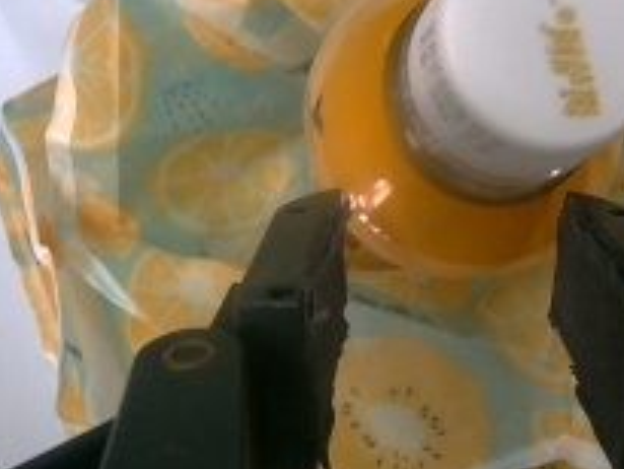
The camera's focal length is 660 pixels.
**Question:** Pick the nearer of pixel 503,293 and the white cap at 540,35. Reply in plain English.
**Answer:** Pretty sure it's the white cap at 540,35.

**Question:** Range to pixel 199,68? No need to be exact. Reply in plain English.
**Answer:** 8 inches.

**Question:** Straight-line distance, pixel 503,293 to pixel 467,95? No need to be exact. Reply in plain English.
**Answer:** Looks like 4 inches.

